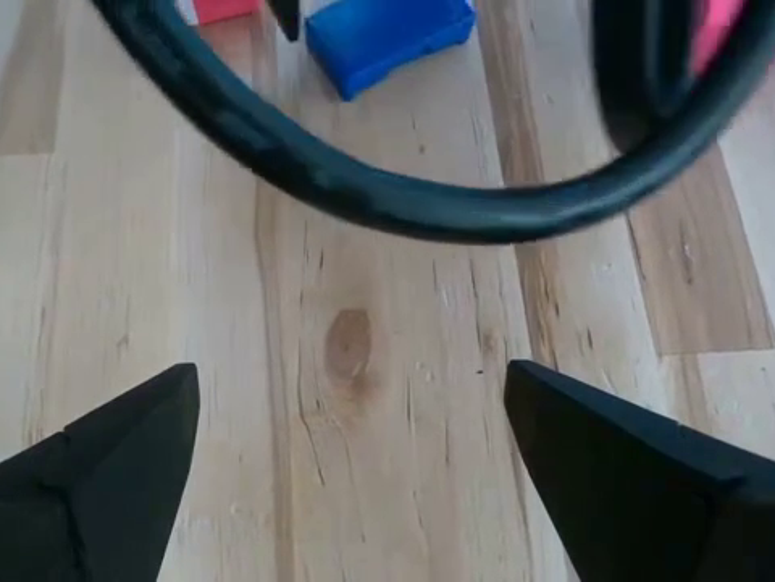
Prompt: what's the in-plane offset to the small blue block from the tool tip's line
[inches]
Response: Just 0 in to the right and 3 in up.

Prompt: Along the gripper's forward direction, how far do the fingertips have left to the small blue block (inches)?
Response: About 5 in, forward only.

